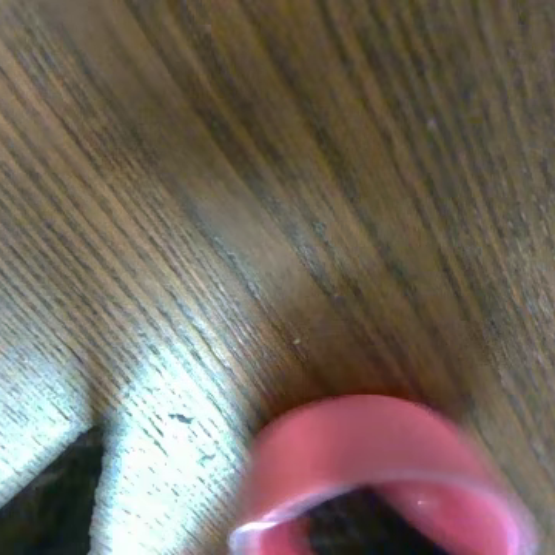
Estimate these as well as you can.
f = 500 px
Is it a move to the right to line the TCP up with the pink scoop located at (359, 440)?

yes

